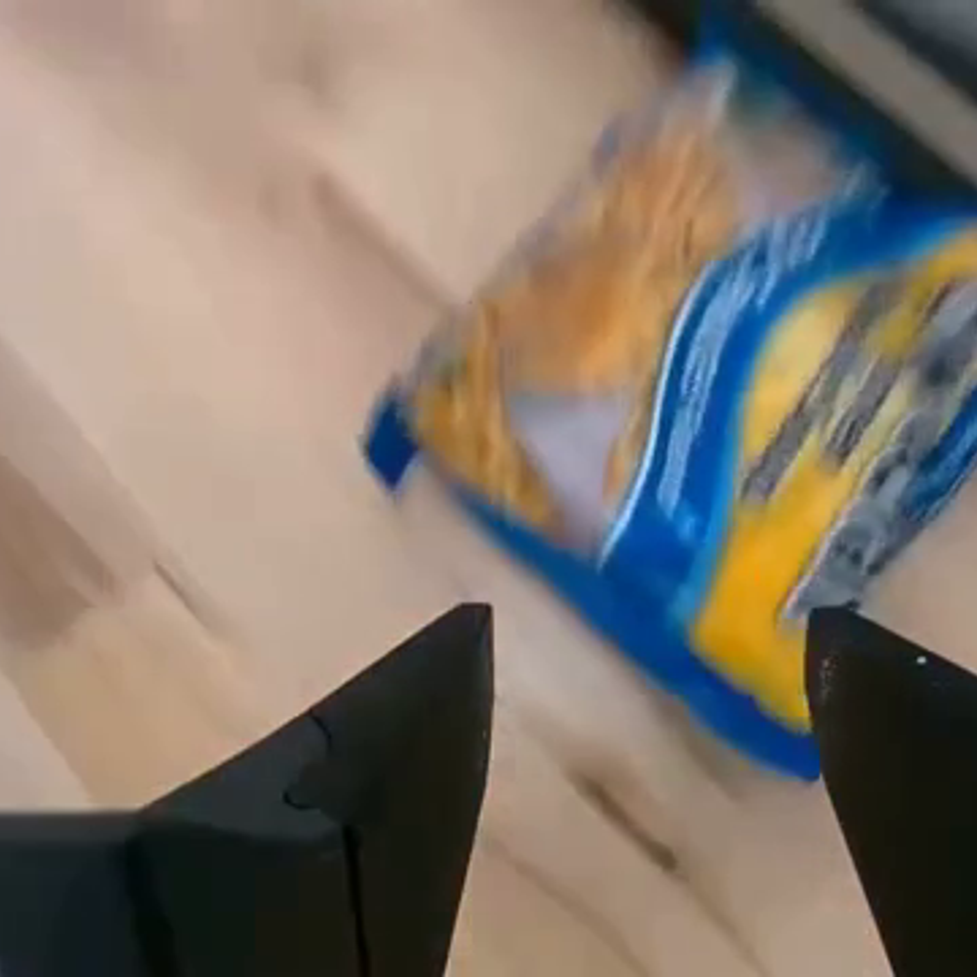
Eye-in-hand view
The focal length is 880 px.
Please report the left/right offset of the yellow-and-blue noodle packet at pixel 739,435 from the gripper. Use inches. Roughly is fine. Answer in JSON. Use signs: + is right.

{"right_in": 1}

Given the gripper's current pointing direction, how far ahead of the fingertips is the yellow-and-blue noodle packet at pixel 739,435? Use inches. Roughly is fine. Answer in JSON.

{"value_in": 3}

